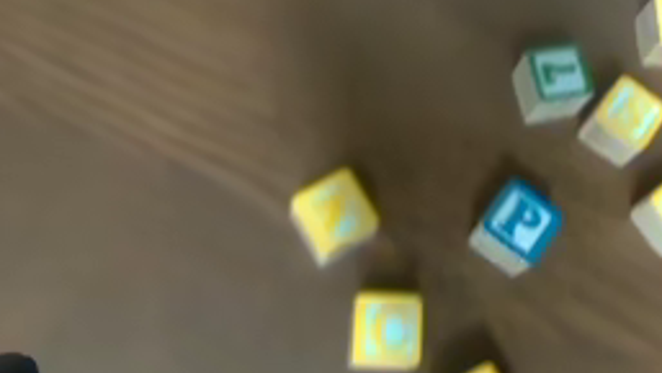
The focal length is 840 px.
How far would I have to move to get from point (645, 88) to point (627, 104) in a straight line, in millimetres? Number only.
Answer: 44
Less than 330 mm from the camera: is that where point (390, 147) is?
Answer: No
Range to point (529, 209), in millimetres? Number only.
Answer: 389
camera to point (104, 258) distance pls
Give it in millimetres. Number only.
Answer: 405
